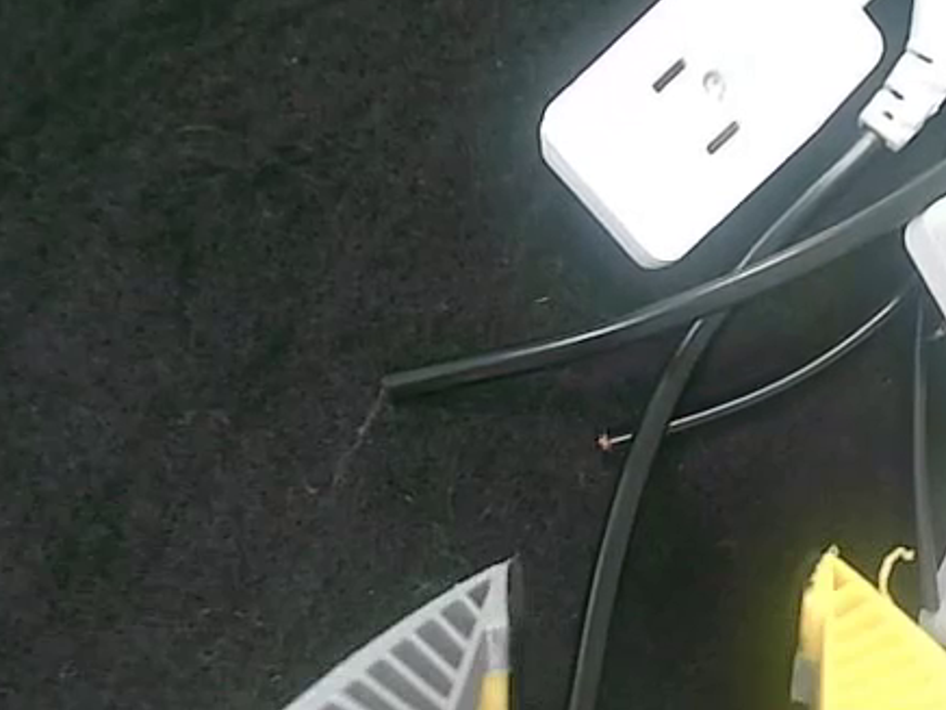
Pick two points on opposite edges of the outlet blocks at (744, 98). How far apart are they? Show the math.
Actual span ≈ 2.9 cm
Endpoints: (656, 5), (795, 153)
Apparent span = √((795 − 656)² + (153 − 5)²) = 203 px
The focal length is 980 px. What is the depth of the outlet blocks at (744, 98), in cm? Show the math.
Distance from the camera = focal length × actual span / apparent span = 980 × 2.9 / 203 = 14.0 cm
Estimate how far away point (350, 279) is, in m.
0.160
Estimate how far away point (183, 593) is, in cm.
16.1
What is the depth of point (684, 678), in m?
0.174
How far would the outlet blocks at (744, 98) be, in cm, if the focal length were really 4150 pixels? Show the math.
Distance from the camera = focal length × actual span / apparent span = 4150 × 2.9 / 203 = 59.3 cm
